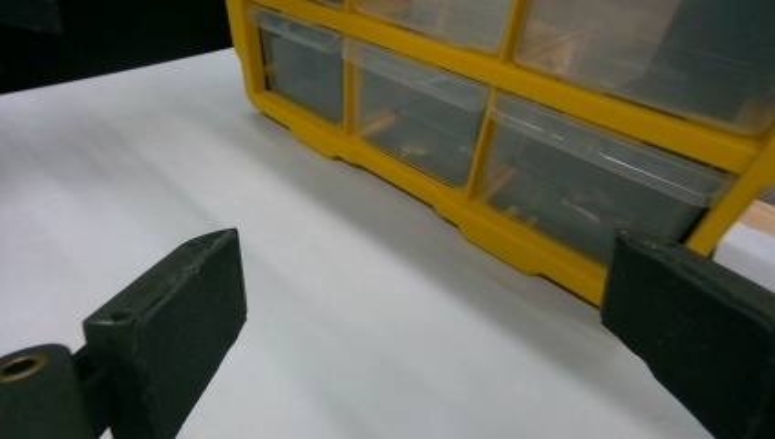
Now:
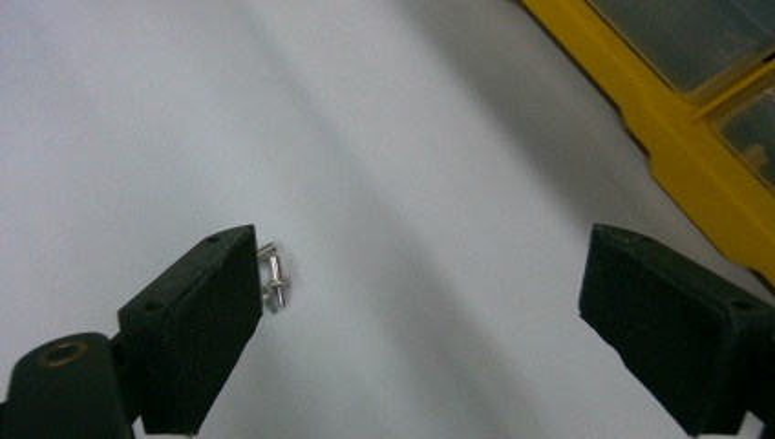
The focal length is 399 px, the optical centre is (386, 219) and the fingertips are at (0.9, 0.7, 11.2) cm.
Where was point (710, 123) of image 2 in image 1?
[478, 199]
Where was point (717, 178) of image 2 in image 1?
[495, 226]
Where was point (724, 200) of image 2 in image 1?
[505, 238]
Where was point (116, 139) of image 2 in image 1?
[94, 282]
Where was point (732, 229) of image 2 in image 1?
[518, 254]
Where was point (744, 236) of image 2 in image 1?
[525, 255]
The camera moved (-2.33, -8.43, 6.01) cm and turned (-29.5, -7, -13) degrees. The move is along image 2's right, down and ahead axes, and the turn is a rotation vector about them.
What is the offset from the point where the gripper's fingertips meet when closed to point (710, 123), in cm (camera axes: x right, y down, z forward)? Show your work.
Match in image 1: (478, 199)
Lens distortion: small
With the camera's turn undone = (478, 199) rotated by (29.5, 7, 13) degrees = (582, -3)
Shift in x = 582 − 710 = -128 px
Pixels from centre = 582 − 386 = 196 px
Depth = (focal length × move right − pixels from centre × move ahead) ÷ shift = (399 × (-2.33) − 196 × 6.01) ÷ (-128) = (-929.67 − 1177.96) ÷ (-128) = -2107.63 ÷ (-128) = 16.5 cm
Right of the camera = (x − centre x) × depth ÷ focal length = (710 − 386) × 16.5 ÷ 399 = 13.4 cm
Down from the camera = (y − centre y) × depth ÷ focal length = (123 − 219) × 16.5 ÷ 399 = -4.0 cm
From the fingertips = (right, down, depth) − fingertips = (13.4, -4.0, 16.5) − (0.9, 0.7, 11.2) = (12.5, -4.7, 5.3) cm
Would the fingertips close on that exact spot? no
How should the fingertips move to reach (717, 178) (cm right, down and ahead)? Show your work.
Match in image 1: (495, 226)
Lens distortion: small
With the camera's turn undone = (495, 226) rotated by (29.5, 7, 13) degrees = (588, 37)
Shift in y = 37 − 178 = -141 px
Pixels from centre = 37 − 219 = -182 px
Depth = (focal length × move down − pixels from centre × move ahead) ÷ shift = (399 × (-8.43) − (-182) × 6.01) ÷ (-141) = (-3363.57 − (-1093.82)) ÷ (-141) = -2269.75 ÷ (-141) = 16.1 cm
Right of the camera ≈ 13.5 cm
Down from the camera ≈ -1.7 cm
From the fingertips = (right, down, depth) − fingertips = (13.5, -1.7, 16.1) − (0.9, 0.7, 11.2) = (12.6, -2.4, 4.9) cm
Would the fingertips close on that exact spot? no
